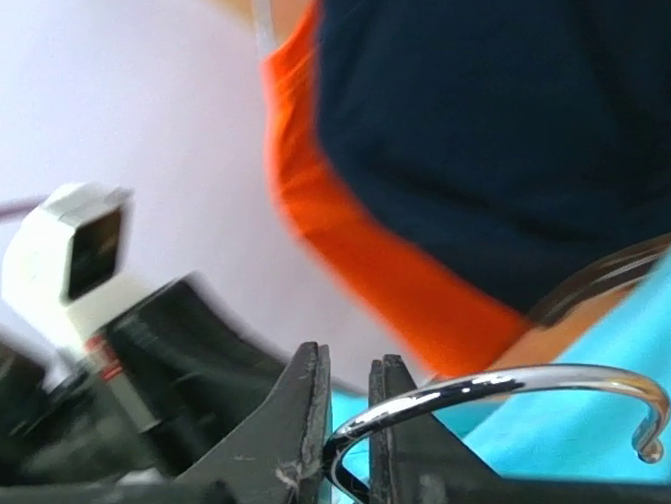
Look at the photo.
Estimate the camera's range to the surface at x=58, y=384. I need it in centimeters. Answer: around 37.4 cm
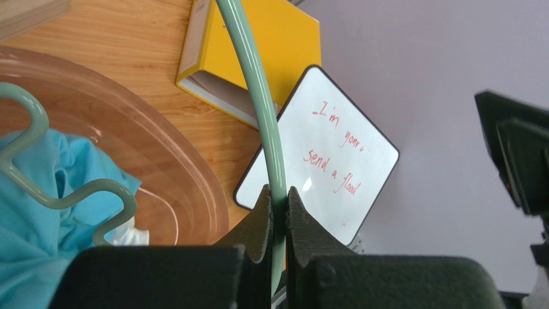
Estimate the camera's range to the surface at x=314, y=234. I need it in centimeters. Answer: around 8.7 cm
